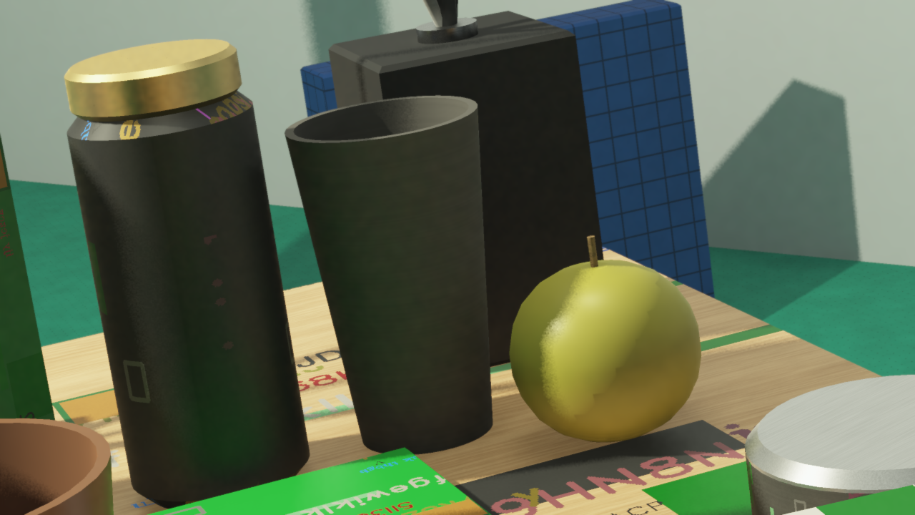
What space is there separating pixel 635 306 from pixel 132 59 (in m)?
0.180

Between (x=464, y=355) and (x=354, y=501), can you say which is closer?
(x=354, y=501)

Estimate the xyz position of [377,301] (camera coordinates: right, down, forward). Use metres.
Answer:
(-0.026, 0.015, 0.780)

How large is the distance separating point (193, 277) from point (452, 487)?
10.6 centimetres

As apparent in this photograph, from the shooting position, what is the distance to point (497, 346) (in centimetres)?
87.7

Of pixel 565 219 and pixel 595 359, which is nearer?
pixel 595 359

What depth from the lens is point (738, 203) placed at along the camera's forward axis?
11.953 ft

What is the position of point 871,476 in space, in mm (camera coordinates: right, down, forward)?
(110, 58, 630)

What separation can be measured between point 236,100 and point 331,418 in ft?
0.474

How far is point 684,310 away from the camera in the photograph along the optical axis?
770 mm

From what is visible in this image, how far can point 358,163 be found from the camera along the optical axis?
763 millimetres

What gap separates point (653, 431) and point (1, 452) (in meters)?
0.283

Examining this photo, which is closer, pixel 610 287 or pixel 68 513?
pixel 68 513

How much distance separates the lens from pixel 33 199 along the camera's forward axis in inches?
186.99

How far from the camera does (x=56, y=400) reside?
915 millimetres

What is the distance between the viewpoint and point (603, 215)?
311.5cm

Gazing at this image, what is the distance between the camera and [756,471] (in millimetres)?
658

